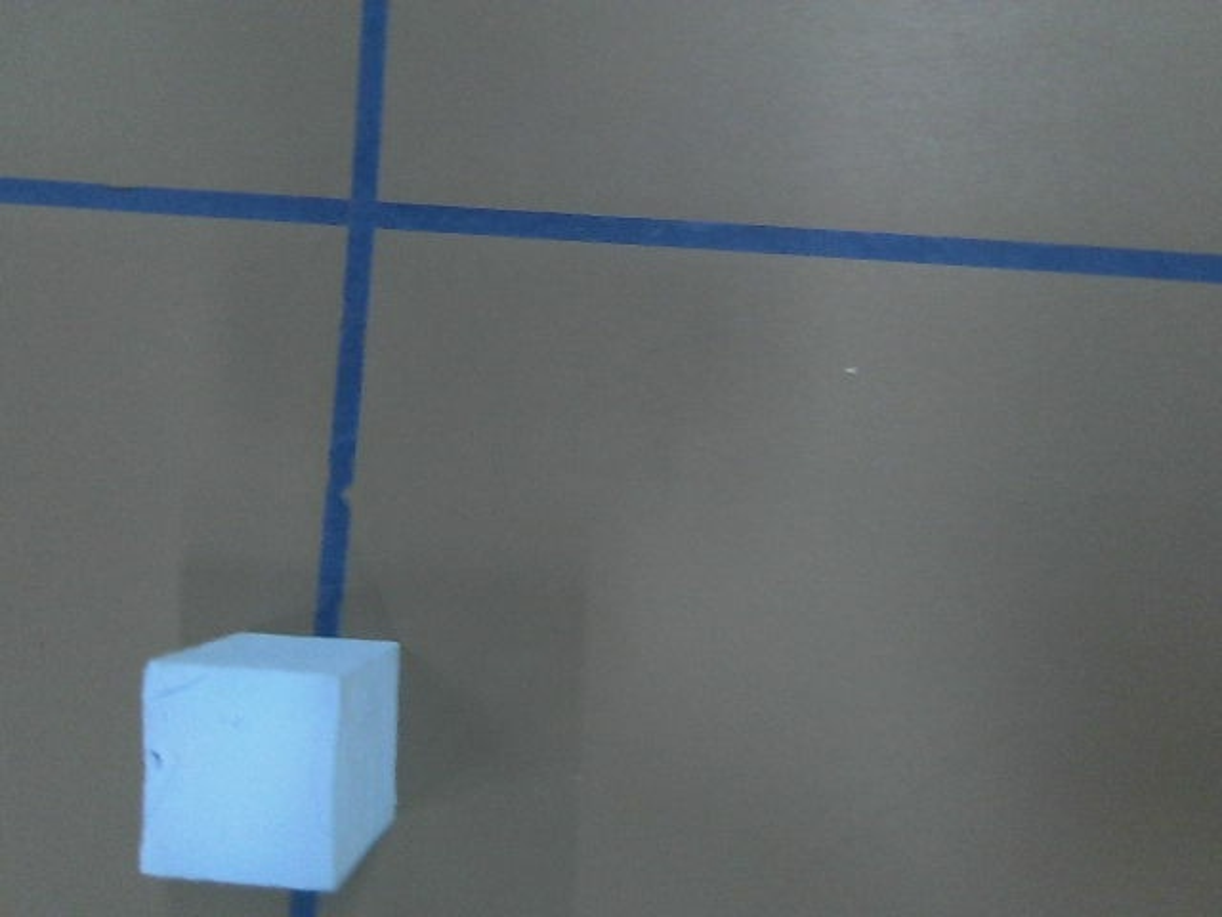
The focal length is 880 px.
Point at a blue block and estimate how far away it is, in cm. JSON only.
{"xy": [270, 730], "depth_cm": 25.5}
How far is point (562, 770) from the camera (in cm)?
31.1
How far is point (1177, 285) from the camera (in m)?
0.304
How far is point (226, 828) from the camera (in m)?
0.253
